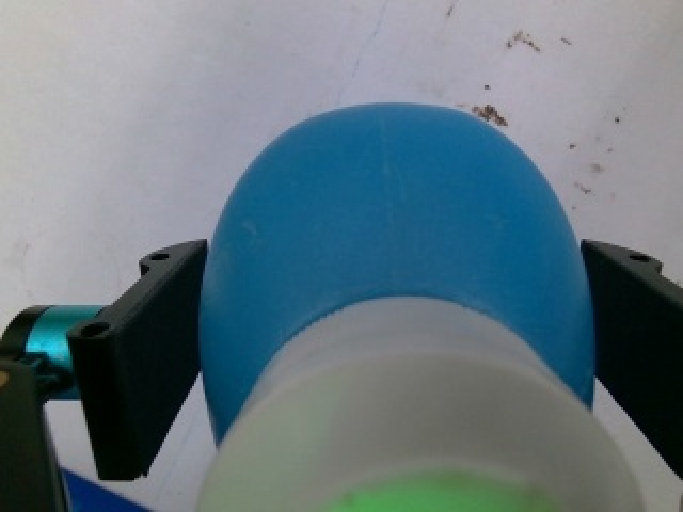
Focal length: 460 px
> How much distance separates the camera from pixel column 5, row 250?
23.0 cm
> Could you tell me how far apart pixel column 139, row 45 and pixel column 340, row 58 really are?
9.1 cm
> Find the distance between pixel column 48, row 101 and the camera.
21.6 cm
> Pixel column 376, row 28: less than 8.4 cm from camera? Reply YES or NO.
NO
